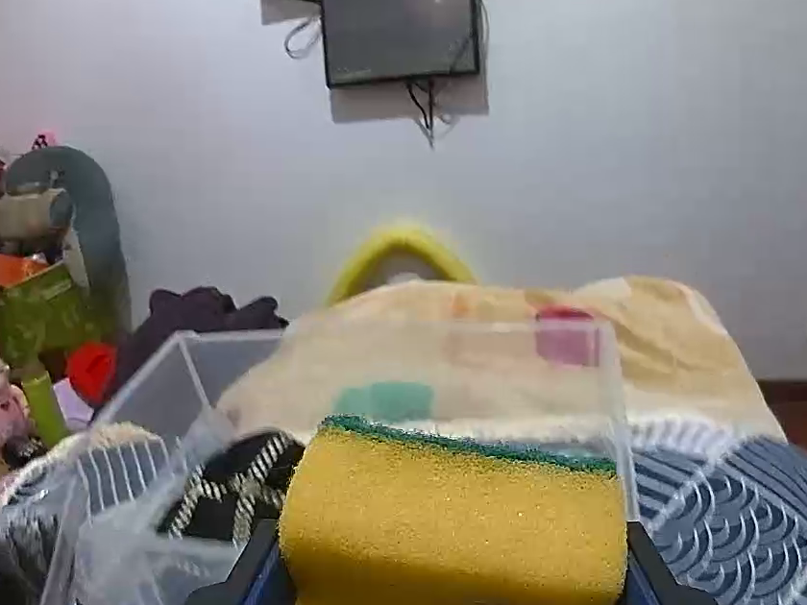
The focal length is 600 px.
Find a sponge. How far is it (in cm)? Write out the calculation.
Position in the image: (423, 539)
Edges: (281, 513), (623, 571)
Apparent size = sqrt((623 - 281)**2 + (571 - 513)**2) = 347 px
Physical size ~ 6.3 cm
Distance from the camera = focal length * physical size / apparent size = 600 * 6.3 / 347 = 10.9 cm
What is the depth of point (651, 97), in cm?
133.9
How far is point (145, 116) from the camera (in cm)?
146.8
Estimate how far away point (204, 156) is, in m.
1.521
